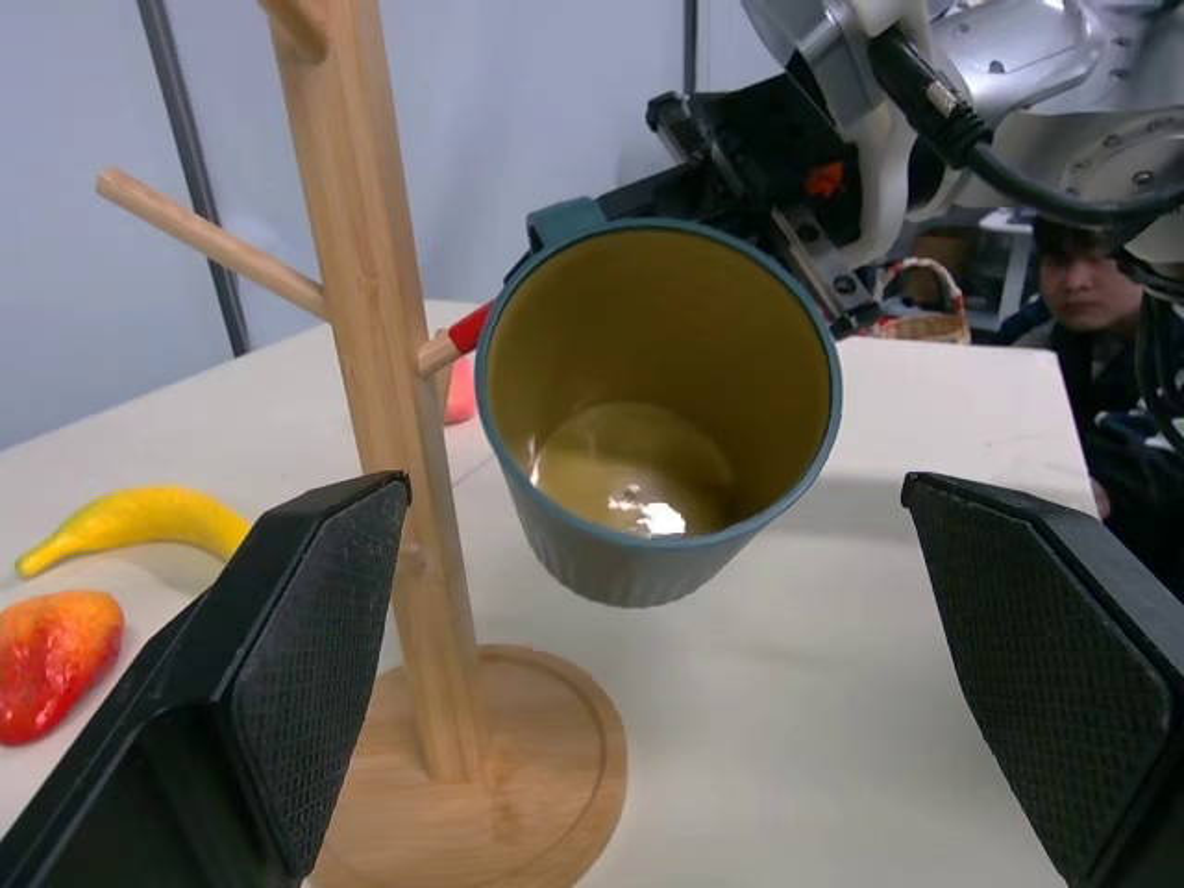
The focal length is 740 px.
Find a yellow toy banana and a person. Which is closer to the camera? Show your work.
Yellow toy banana: at (130, 522), depth ≈ 43.9 cm
Person: at (1090, 296), depth ≈ 105.0 cm
Compare the depths: 43.9 < 105.0
Answer: yellow toy banana
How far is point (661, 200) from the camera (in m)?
0.216
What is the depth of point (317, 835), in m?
0.070
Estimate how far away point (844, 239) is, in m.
0.218
